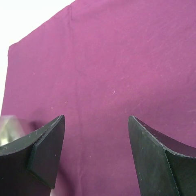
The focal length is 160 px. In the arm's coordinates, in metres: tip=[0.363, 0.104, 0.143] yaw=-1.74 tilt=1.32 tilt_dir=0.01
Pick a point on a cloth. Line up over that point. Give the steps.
Cloth: pixel (127, 61)
Spot straight below the gripper: (142, 137)
Gap right in the picture ≈ -0.010 m
Gap up in the picture ≈ 0.138 m
Picture right, in the arm's axes = (cos(yaw), sin(yaw)) = (cos(-1.74), sin(-1.74)) = (-0.168, -0.986)
Picture up, in the arm's axes = (-sin(yaw), cos(yaw)) = (0.986, -0.168)
Move = gap right × picture right + gap up × picture up = -0.010 × (-0.168, -0.986) + 0.138 × (0.986, -0.168) = (0.138, -0.013) m
Goal = tip + move = (0.363, 0.104) + (0.138, -0.013) = (0.501, 0.091) m
Distance to move = √(0.138² + (-0.013)²) = 0.139 m
Lined up to begin with (within 0.02 m)? 0.139 ≥ 0.02, so no
